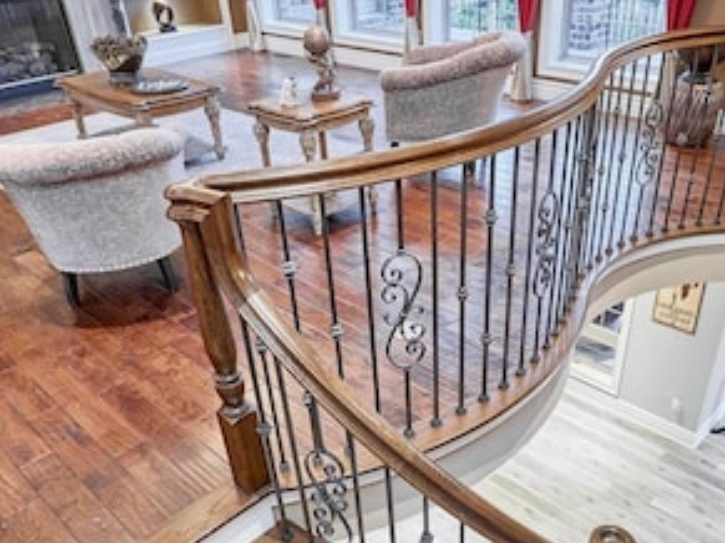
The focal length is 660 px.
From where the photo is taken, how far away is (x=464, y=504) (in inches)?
51.5

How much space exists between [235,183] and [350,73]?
5.91 meters

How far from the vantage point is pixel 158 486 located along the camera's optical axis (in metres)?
2.06

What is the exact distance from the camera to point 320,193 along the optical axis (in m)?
1.55

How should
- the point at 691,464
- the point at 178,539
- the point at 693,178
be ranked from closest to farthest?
the point at 178,539, the point at 693,178, the point at 691,464

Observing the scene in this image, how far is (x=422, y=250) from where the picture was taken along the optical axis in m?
3.46

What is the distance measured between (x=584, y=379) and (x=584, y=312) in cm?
422

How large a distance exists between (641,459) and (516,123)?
505cm

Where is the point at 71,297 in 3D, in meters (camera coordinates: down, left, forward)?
(0.14, 1.32, 3.18)

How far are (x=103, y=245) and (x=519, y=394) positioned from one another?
1809 millimetres

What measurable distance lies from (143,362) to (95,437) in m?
0.44

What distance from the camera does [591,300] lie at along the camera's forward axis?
9.94 ft

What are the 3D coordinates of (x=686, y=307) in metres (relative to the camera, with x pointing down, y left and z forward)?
(0.32, -2.81, 5.50)

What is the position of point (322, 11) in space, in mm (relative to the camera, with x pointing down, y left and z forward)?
(-2697, 373, 7536)

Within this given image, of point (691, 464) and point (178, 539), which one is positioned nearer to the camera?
point (178, 539)

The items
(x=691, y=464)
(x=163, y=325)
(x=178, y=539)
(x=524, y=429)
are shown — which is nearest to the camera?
(x=178, y=539)

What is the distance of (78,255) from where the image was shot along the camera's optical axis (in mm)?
2895

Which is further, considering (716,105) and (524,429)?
(716,105)

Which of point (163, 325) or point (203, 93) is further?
point (203, 93)

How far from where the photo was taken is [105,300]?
3.22 meters

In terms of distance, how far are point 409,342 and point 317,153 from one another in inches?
87.0

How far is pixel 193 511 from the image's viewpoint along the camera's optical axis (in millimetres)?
1910

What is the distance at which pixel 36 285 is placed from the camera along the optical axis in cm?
340
